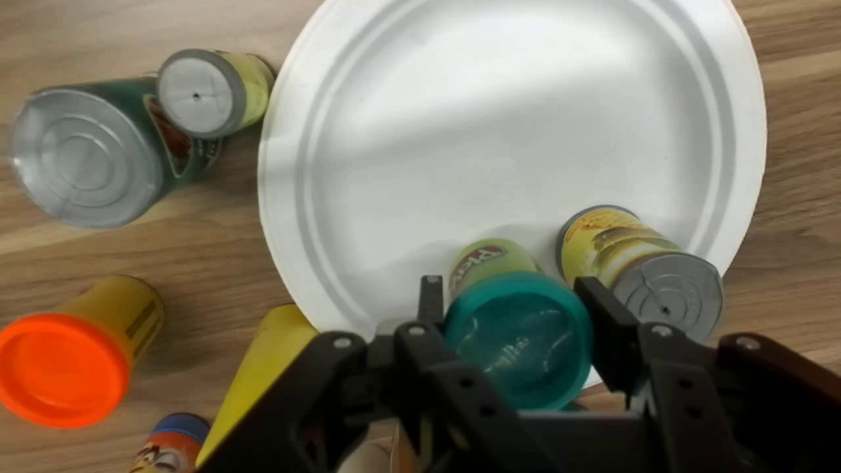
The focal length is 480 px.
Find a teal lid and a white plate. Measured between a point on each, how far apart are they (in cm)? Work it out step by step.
Teal lid: pixel (518, 327), depth ~ 15.0 cm
White plate: pixel (474, 117), depth ~ 21.2 cm
Gap across the image ~ 8.1 cm
Depth gap = 21.2 - 15.0 = 6.2 cm
Total distance = sqrt(gap across the image**2 + depth gap**2) = sqrt(8.1**2 + 6.2**2) = 10.2 cm
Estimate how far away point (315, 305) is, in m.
0.223
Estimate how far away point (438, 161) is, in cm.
21.8
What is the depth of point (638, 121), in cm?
21.5
